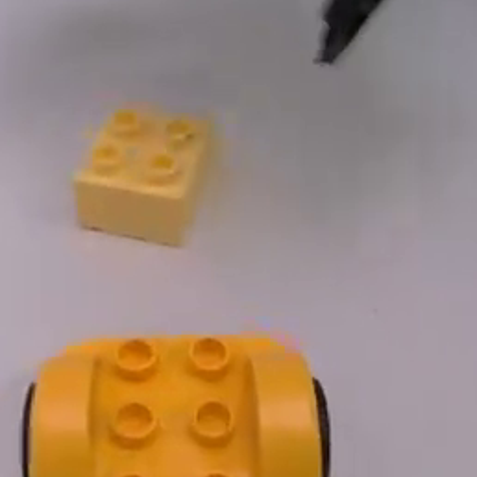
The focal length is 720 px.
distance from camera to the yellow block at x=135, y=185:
19.8cm
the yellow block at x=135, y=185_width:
3.2cm
